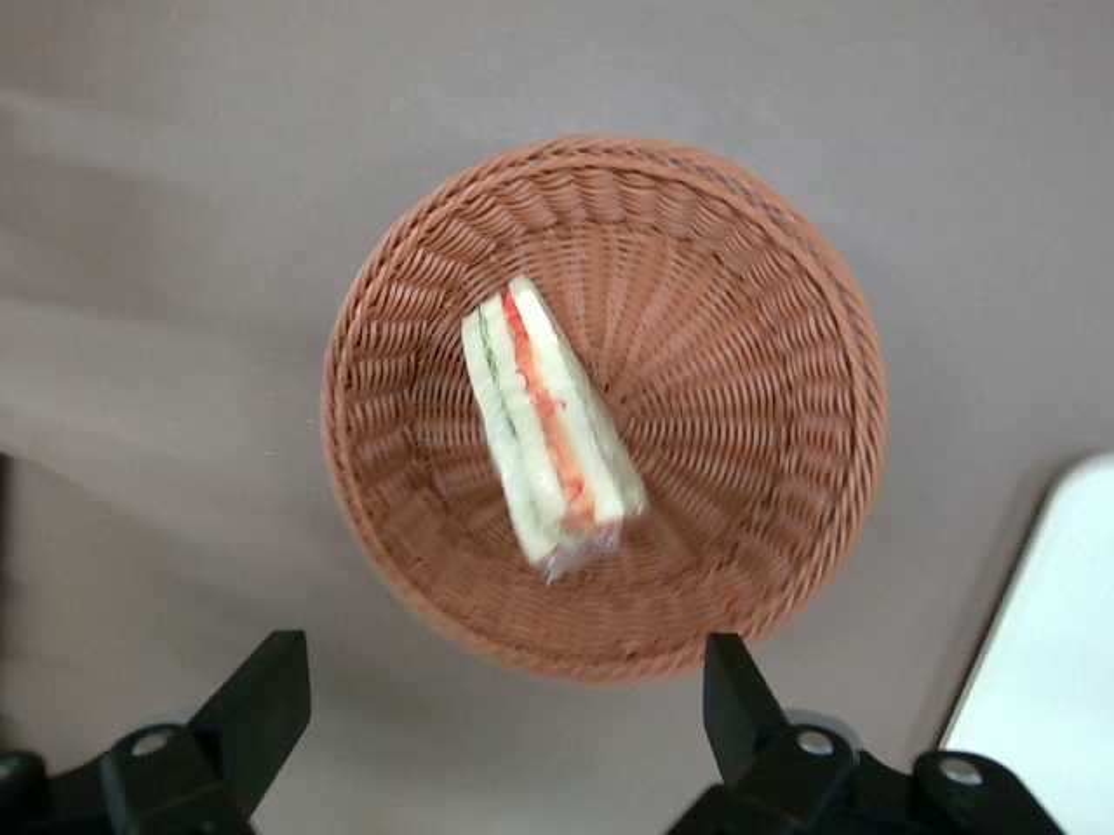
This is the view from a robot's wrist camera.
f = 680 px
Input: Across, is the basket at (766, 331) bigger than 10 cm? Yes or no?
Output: Yes.
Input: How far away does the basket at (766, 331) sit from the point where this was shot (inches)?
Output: 14.7 in.
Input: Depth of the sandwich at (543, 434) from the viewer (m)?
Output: 0.307 m.
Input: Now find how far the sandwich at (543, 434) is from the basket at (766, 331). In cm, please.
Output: 15.0 cm.
